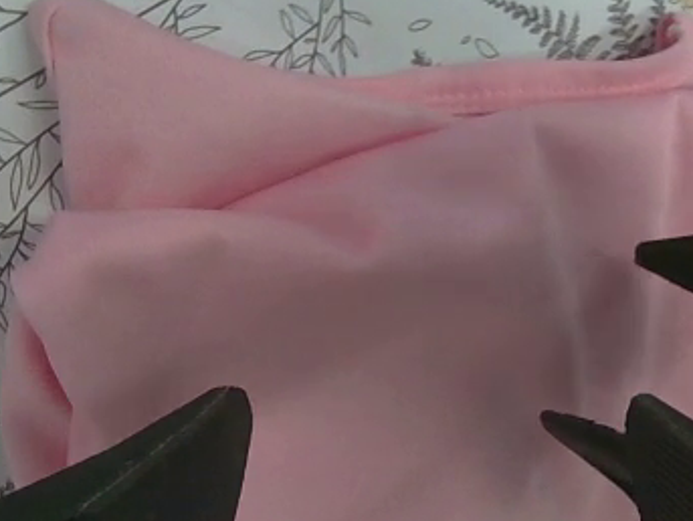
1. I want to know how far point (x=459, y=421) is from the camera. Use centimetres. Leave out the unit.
21.6
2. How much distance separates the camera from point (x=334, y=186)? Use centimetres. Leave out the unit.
19.2
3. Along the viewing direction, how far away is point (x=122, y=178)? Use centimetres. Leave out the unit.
17.3
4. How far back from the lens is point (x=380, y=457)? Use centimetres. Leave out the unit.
20.7
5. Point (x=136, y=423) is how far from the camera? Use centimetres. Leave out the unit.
17.6
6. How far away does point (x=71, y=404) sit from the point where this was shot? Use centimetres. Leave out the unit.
17.0
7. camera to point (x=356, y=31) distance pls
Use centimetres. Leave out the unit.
20.0
